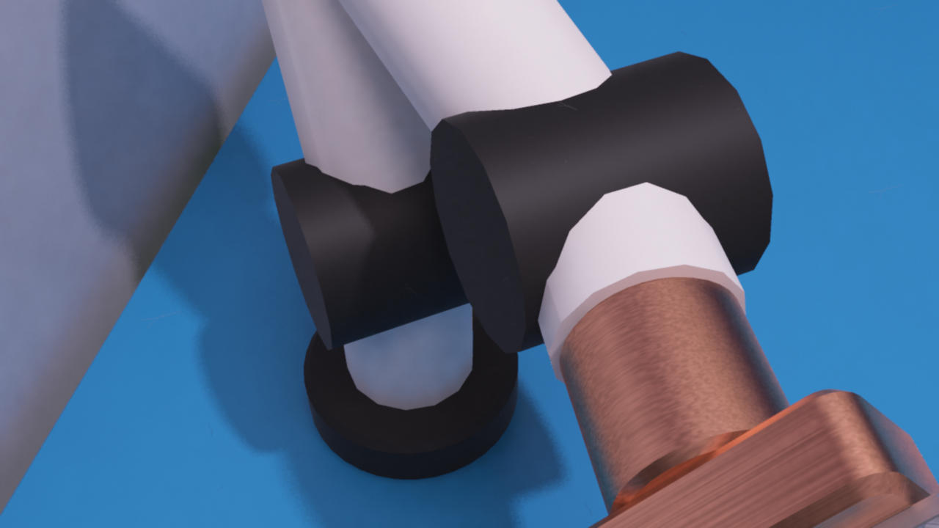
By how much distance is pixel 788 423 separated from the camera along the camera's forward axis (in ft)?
0.980

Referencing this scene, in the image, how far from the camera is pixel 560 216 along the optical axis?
37.5cm

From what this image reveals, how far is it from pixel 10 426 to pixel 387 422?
0.738 ft

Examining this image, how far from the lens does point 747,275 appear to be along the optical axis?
0.704 metres

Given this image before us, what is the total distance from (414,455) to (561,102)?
255 mm

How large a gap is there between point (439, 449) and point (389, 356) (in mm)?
61

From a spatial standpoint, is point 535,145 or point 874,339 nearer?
point 535,145

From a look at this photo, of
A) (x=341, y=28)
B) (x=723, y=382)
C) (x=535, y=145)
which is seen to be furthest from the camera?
(x=341, y=28)

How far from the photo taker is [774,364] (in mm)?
655

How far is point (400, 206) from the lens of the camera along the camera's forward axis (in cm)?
49.7

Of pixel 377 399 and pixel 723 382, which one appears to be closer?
pixel 723 382

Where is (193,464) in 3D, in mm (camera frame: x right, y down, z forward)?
(-157, 114, 616)

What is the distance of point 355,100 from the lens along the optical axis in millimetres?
483

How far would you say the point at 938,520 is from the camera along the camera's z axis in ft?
0.927

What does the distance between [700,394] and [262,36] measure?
0.653 meters

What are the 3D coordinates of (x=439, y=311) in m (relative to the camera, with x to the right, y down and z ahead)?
(-0.015, 0.023, 0.530)

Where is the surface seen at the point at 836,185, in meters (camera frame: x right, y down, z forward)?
(0.257, -0.055, 0.758)

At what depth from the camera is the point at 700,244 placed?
0.370 metres

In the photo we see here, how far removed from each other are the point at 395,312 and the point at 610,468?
0.656 feet

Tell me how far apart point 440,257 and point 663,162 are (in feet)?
0.482

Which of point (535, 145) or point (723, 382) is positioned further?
point (535, 145)

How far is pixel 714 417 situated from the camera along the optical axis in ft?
1.045

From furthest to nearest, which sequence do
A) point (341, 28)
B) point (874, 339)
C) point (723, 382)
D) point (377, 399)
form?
point (874, 339) → point (377, 399) → point (341, 28) → point (723, 382)
